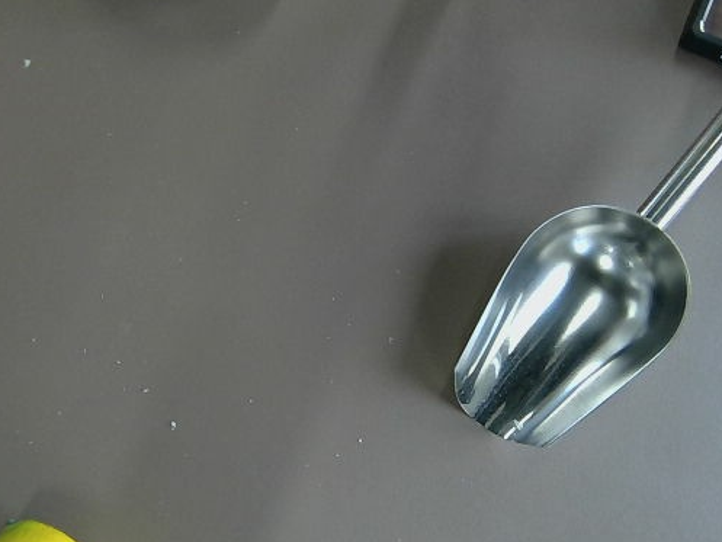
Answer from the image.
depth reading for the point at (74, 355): 16.0 inches
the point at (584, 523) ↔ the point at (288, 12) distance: 14.7 inches
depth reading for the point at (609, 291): 15.9 inches
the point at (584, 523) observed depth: 15.7 inches
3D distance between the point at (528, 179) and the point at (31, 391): 13.3 inches
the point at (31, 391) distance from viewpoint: 15.8 inches
